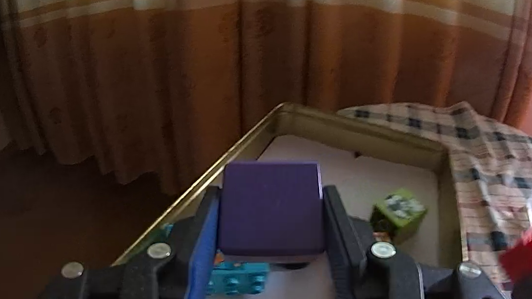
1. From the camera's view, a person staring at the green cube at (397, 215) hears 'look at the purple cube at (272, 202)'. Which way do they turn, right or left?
left
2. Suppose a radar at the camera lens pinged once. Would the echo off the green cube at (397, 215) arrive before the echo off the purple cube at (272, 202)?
no
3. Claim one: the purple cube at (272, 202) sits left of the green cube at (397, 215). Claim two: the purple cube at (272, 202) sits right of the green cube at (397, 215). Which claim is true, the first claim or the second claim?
the first claim
